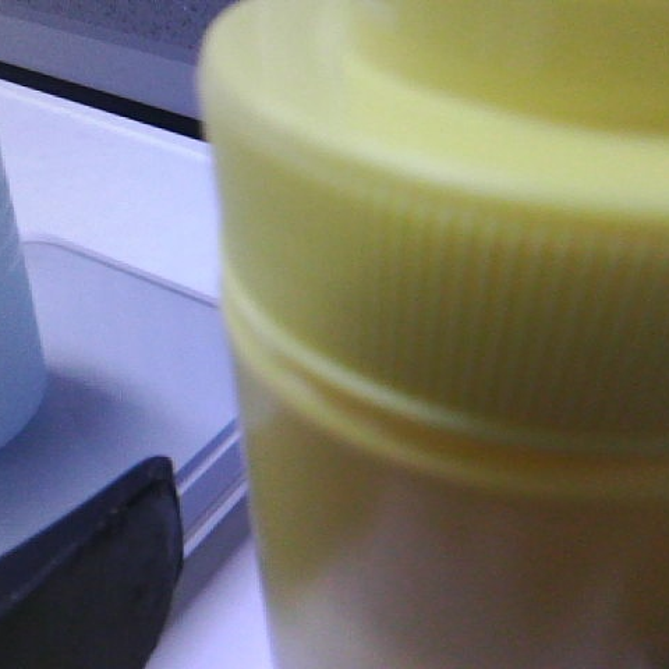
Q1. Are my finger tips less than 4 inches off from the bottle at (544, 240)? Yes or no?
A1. yes

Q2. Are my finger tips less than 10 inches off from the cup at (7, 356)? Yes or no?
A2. yes

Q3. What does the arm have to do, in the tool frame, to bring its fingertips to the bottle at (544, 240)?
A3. 0.7 inches right / 1.8 inches up / 0.3 inches forward

